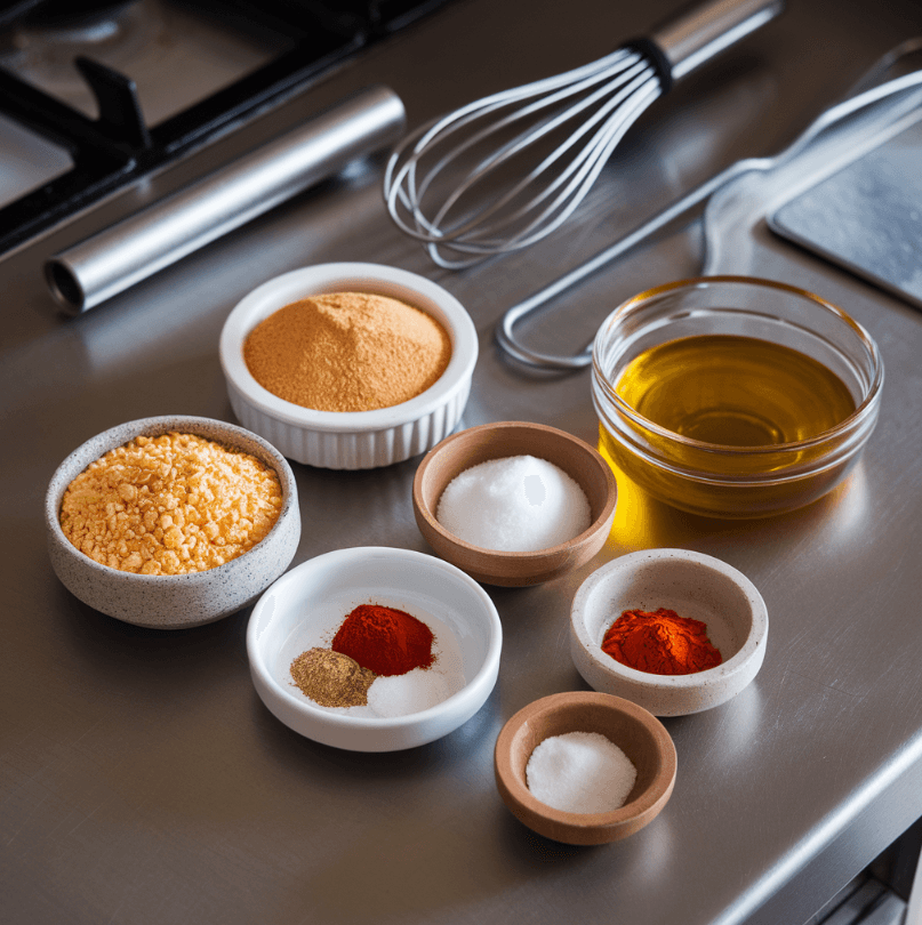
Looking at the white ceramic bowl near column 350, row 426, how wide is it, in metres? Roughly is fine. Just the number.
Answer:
0.10
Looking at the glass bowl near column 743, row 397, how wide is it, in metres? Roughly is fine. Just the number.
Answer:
0.11
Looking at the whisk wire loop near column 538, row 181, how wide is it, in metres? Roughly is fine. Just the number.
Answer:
0.07
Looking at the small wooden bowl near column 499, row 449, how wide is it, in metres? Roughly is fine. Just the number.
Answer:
0.08
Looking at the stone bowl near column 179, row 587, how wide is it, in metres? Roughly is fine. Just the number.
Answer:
0.09
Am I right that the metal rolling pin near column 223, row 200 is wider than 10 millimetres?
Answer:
Yes.
